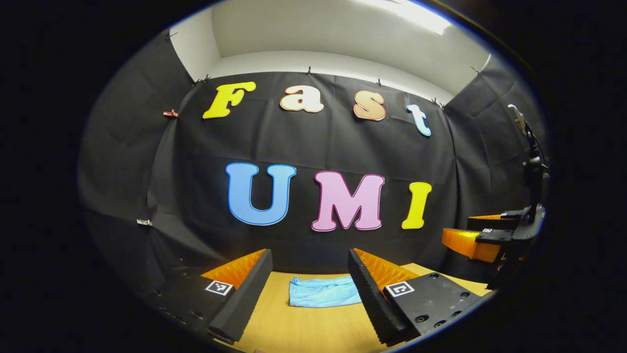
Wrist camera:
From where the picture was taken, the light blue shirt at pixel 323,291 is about 21.4 inches away.
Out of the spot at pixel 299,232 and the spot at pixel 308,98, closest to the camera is the spot at pixel 299,232.
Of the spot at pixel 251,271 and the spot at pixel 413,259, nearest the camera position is the spot at pixel 251,271.
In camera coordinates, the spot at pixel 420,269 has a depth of 24.3 inches.
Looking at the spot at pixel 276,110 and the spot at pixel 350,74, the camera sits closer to the spot at pixel 276,110.
